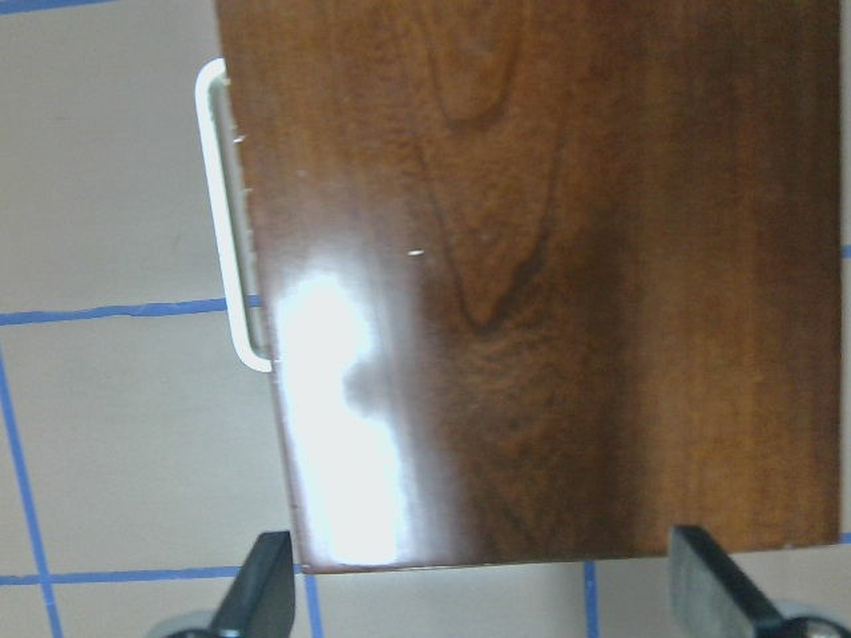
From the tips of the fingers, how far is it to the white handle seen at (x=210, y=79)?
10.7 inches
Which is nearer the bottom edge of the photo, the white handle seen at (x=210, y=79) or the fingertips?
the fingertips
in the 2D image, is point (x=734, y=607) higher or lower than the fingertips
lower
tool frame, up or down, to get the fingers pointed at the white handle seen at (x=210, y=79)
up
